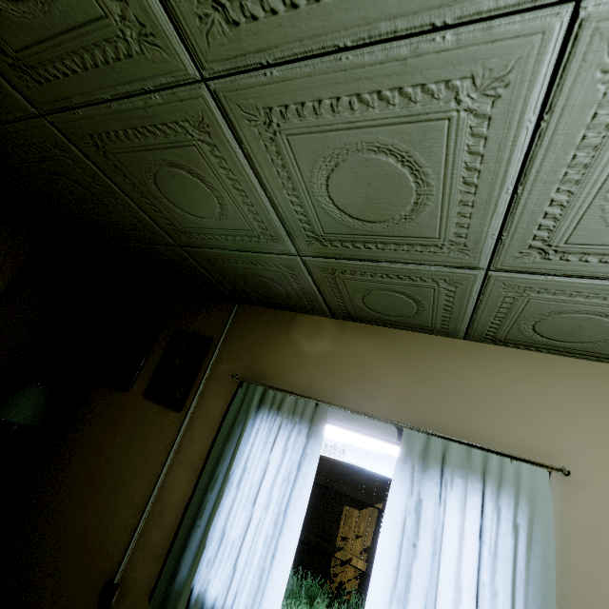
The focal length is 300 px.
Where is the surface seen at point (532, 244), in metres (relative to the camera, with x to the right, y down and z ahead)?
(0.92, -0.24, 1.23)

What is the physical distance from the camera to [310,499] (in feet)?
20.7

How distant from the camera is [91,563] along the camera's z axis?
2.29m

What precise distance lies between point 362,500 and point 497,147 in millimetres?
6677

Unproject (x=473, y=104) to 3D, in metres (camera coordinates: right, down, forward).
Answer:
(0.47, -0.56, 0.85)

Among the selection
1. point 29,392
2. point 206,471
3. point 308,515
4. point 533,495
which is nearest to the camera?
point 533,495

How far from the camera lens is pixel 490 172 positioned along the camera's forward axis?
101cm

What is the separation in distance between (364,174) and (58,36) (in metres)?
1.17

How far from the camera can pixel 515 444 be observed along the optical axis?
6.04ft

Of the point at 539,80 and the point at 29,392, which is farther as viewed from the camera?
the point at 29,392

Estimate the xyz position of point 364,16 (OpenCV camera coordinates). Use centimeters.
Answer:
(15, -71, 75)

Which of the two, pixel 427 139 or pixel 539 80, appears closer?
pixel 539 80

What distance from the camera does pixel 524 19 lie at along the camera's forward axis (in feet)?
2.20

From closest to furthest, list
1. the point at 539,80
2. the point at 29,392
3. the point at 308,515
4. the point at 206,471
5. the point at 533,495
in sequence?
the point at 539,80, the point at 533,495, the point at 206,471, the point at 29,392, the point at 308,515

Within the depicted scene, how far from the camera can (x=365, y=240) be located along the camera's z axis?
5.02 ft

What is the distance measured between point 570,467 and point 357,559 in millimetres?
5420

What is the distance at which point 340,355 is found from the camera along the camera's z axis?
245 centimetres

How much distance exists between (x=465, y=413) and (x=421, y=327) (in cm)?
63

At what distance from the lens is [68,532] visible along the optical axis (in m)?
2.47

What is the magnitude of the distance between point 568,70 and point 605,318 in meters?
1.31

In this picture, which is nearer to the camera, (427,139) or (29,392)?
(427,139)

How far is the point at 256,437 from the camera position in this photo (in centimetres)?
229

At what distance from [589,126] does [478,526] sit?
193 cm
